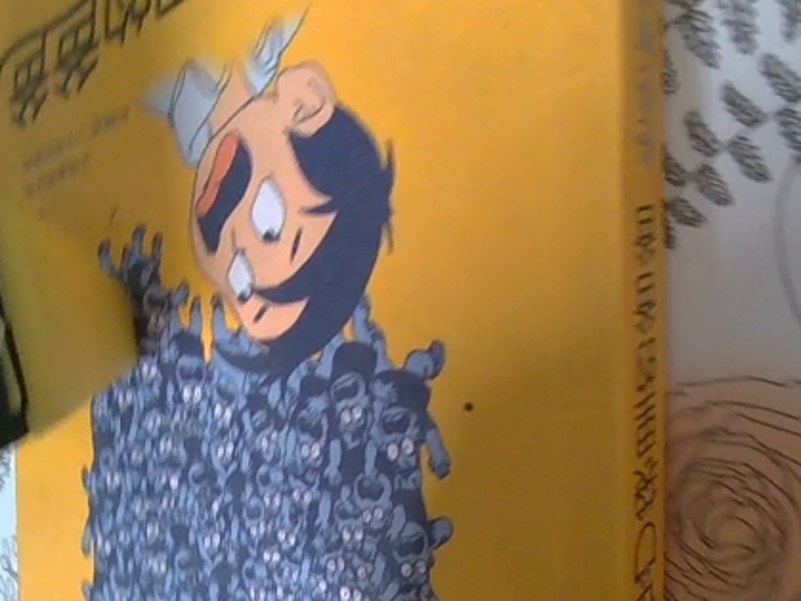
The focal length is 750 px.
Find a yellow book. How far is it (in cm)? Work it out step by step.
Pixel: (356, 157)
Edges: (41, 385), (662, 385)
Span in pixels = 662 - 41 = 621 px
Actual span ≈ 8.4 cm
Distance from the camera = focal length * actual span / span in pixels = 750 * 8.4 / 621 = 10.1 cm
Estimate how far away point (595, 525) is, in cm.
8.8
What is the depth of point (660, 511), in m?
0.094
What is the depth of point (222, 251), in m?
0.121
